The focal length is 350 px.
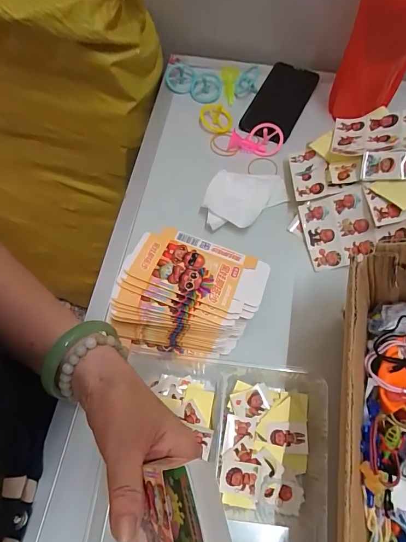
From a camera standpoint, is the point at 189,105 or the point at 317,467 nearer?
the point at 317,467

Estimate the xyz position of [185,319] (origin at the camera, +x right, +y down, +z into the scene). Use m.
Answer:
(-0.018, 0.052, 0.361)

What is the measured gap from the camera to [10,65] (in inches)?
21.35

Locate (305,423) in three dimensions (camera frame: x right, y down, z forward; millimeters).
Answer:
(104, 154, 333)

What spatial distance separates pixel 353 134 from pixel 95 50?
35.4 cm

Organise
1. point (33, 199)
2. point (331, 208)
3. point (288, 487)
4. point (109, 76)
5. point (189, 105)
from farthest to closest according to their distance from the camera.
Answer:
point (33, 199) → point (189, 105) → point (109, 76) → point (331, 208) → point (288, 487)

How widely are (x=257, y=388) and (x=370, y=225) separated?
0.766 ft

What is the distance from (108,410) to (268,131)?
17.44 inches

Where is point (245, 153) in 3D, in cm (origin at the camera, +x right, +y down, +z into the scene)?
(6.4, -16.9, 52.7)

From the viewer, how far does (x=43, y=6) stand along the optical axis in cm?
44.2

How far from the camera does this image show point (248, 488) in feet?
1.038

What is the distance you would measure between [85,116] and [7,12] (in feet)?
0.496

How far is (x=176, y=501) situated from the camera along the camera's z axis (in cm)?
22.4

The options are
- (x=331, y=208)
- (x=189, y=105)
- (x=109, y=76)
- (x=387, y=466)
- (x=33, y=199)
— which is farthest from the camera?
(x=33, y=199)

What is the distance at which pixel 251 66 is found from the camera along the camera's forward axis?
1.950 feet

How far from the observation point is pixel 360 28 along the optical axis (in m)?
0.446

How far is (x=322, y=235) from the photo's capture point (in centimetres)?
44.5

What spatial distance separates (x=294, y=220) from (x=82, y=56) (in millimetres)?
348

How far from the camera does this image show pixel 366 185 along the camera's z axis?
0.420 metres

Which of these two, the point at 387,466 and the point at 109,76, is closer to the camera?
the point at 387,466

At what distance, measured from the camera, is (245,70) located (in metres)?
0.590

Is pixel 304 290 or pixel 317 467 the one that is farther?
pixel 304 290

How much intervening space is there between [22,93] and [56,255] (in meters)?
0.413
